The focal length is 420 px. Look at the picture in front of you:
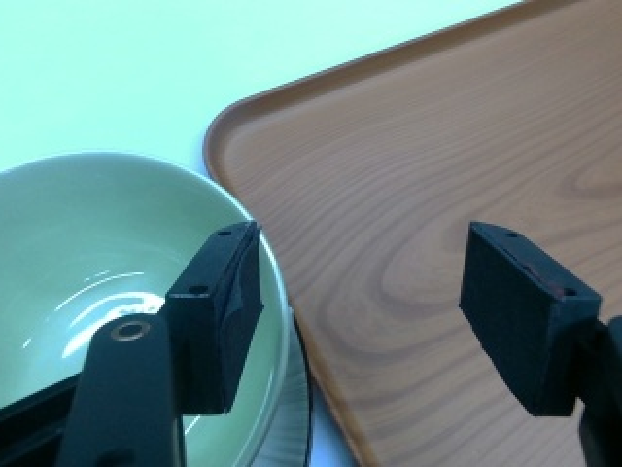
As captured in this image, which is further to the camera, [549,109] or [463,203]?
[549,109]

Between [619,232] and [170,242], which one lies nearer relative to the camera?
[170,242]

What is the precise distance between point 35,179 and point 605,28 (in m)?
0.348

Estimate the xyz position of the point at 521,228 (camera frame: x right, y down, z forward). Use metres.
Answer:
(0.108, -0.002, 0.212)

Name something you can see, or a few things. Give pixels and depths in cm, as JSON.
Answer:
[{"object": "pale green bowl", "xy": [35, 255], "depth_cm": 15.3}]

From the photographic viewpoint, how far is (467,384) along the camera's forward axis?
0.180 m

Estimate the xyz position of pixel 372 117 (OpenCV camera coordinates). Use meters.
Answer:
(0.035, -0.065, 0.236)

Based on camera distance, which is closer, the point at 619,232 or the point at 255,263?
the point at 255,263

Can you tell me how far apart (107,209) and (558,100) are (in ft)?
0.837

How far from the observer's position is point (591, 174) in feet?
0.751

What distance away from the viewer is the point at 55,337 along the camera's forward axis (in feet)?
0.553

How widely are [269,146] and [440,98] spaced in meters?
0.106

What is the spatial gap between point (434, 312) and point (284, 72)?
0.159 m

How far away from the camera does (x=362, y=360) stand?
0.182 meters

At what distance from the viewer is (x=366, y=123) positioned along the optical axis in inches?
9.22

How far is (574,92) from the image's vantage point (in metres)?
0.255

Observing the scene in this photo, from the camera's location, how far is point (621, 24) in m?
0.285

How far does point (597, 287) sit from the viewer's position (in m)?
0.201
